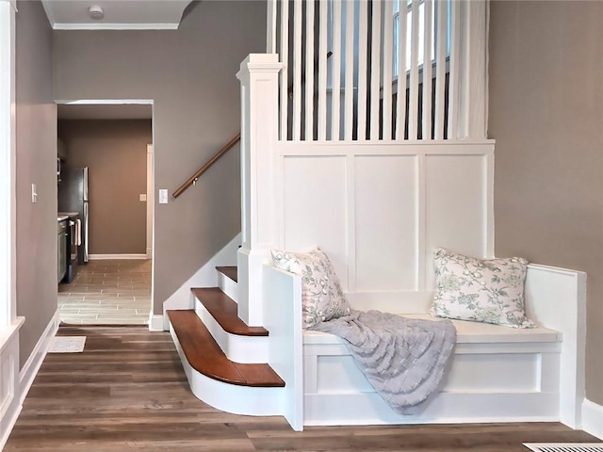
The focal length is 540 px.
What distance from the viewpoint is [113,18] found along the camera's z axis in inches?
158

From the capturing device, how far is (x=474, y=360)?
2527 millimetres

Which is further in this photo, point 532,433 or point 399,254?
point 399,254

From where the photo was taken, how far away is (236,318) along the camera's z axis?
311 cm

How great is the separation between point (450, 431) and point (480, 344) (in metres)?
0.42

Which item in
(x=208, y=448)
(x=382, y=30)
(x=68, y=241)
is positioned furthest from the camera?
(x=68, y=241)

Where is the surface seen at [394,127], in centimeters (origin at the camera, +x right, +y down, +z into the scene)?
(70, -74, 403)

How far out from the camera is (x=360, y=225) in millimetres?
2990

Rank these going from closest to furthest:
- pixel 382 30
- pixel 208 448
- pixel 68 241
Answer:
1. pixel 208 448
2. pixel 382 30
3. pixel 68 241

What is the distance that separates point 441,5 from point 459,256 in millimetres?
1440

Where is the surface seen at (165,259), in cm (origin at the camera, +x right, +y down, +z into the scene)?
(-108, 27, 428)

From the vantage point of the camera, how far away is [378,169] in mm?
3000

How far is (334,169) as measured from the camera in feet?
9.78

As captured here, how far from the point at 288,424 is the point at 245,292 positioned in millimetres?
783

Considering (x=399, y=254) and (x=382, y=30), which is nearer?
(x=399, y=254)

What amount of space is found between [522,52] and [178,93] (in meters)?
2.59

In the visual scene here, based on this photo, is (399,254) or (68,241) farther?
(68,241)

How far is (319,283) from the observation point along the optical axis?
2.65m

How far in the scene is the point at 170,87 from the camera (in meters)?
4.25

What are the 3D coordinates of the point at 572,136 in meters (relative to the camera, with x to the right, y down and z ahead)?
(1.24, -0.41, 2.46)

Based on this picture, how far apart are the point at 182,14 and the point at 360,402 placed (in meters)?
3.12

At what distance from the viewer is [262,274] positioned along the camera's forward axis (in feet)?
9.48

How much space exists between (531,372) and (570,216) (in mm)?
761
